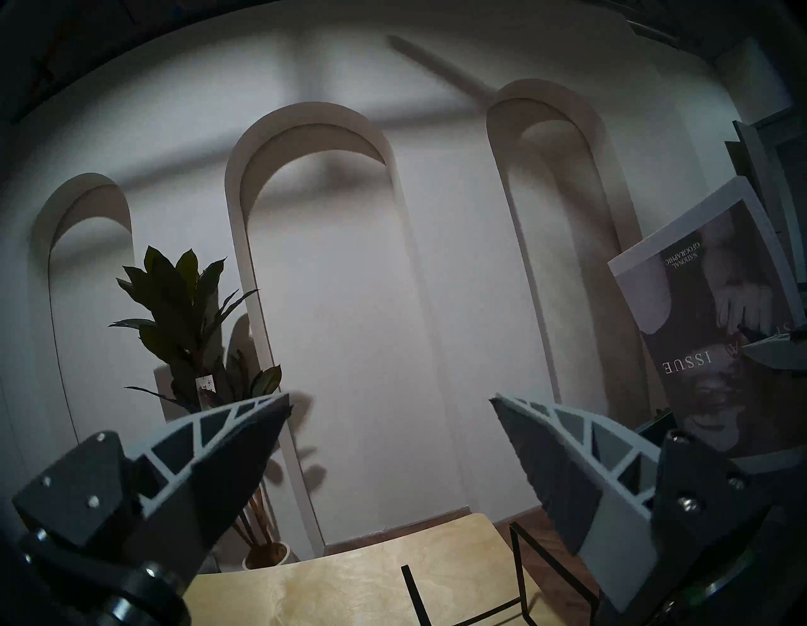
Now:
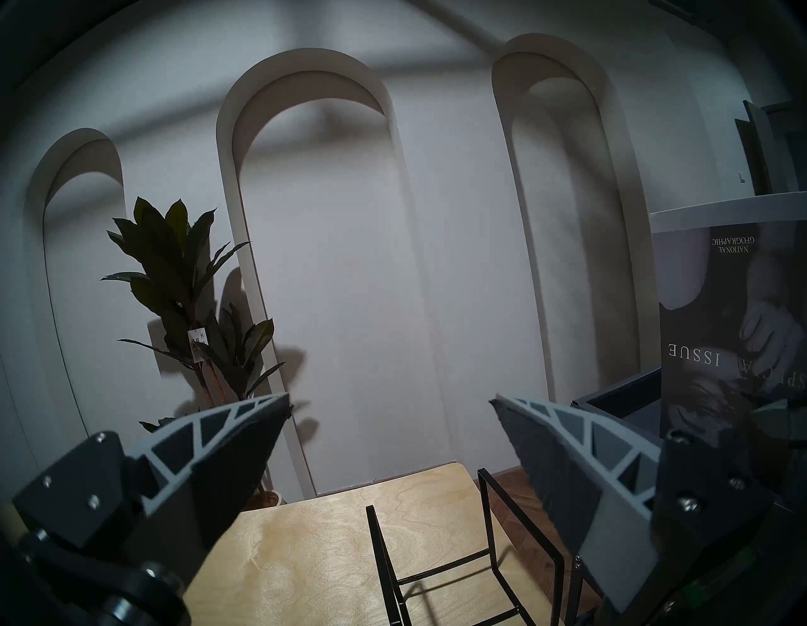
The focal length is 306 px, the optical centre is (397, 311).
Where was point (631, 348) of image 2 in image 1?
[639, 379]
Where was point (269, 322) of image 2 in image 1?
[276, 369]
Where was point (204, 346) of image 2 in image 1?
[211, 394]
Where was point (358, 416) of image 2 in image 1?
[367, 462]
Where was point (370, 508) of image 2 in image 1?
[404, 568]
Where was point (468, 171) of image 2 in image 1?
[468, 216]
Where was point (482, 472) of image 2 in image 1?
[514, 526]
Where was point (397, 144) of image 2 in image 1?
[399, 192]
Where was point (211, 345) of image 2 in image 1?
[218, 392]
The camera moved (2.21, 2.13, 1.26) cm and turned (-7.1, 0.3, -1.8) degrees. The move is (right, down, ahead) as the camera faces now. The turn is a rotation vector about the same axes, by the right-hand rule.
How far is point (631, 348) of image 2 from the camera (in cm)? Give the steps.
Match in image 1: (639, 379)
Lens distortion: too large to triangulate
Depth by eye ≈ 174.9 cm
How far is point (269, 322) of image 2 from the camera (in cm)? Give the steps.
Match in image 1: (276, 369)
Lens distortion: small
Corrected for the turn = (276, 369) rotated by (7.1, -0.3, 1.8) degrees = (275, 327)
Disparity in x = 275 - 269 = 6 px, too small to triangulate
Depth by eye ≈ 122.7 cm
